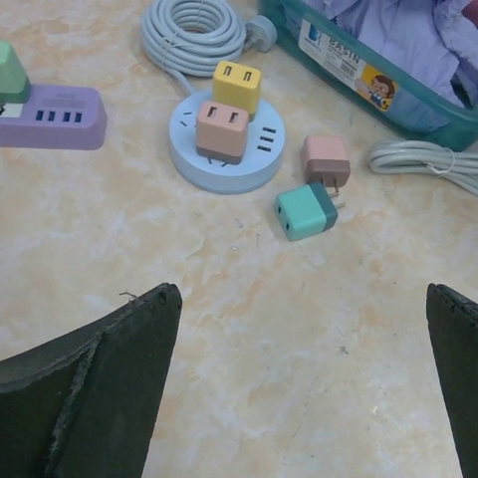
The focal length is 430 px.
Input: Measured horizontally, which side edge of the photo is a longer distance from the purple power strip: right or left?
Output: right
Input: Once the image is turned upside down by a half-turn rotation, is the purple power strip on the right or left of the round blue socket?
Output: right
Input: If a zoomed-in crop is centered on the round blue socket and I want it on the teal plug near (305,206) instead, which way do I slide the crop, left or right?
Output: right
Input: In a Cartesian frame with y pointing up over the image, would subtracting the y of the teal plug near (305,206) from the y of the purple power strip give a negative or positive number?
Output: positive
